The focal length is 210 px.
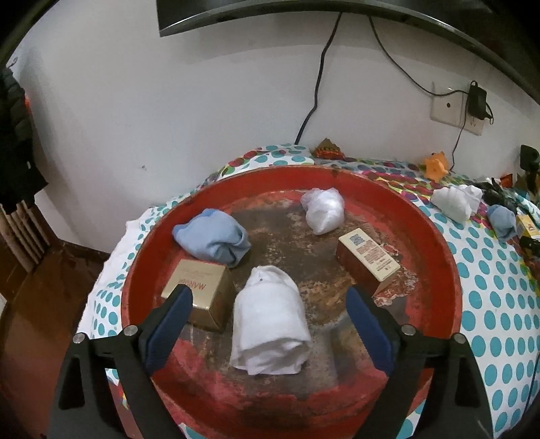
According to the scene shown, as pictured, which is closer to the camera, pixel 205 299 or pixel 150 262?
pixel 205 299

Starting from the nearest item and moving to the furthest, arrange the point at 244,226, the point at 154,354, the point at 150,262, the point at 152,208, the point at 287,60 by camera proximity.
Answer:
the point at 154,354, the point at 150,262, the point at 244,226, the point at 287,60, the point at 152,208

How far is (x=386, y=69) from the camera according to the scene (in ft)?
0.85

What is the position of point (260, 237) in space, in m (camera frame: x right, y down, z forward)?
(-0.010, 0.010, 0.243)

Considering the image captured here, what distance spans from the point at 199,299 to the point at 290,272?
3.79 inches

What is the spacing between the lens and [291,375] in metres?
0.13

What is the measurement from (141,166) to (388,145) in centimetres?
65.7

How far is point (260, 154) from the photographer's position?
369mm

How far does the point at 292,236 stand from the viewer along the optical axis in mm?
240

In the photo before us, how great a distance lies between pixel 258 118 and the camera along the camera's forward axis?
0.39 metres

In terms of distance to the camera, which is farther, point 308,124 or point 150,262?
point 308,124

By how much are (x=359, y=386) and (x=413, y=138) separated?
0.45m

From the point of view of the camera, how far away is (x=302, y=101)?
1.139 ft

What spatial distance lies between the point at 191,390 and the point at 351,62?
507 millimetres

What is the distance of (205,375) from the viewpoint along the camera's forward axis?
129 millimetres

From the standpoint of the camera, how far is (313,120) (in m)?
0.37

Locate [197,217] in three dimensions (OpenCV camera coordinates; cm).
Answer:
(-9.1, -1.5, 25.3)

